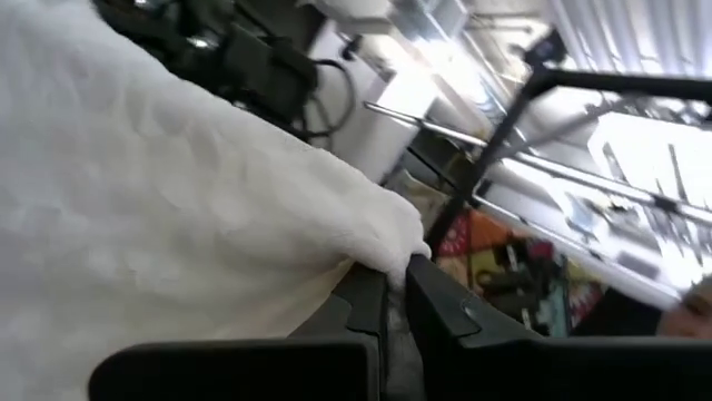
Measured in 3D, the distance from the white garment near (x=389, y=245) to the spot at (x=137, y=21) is 280 mm.
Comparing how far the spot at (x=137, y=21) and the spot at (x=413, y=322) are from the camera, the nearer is the spot at (x=413, y=322).
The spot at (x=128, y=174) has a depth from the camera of 106 mm.
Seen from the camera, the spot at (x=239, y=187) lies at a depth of 103 mm.
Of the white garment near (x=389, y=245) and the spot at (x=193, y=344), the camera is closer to the spot at (x=193, y=344).
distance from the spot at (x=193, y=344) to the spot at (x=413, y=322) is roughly 57 mm
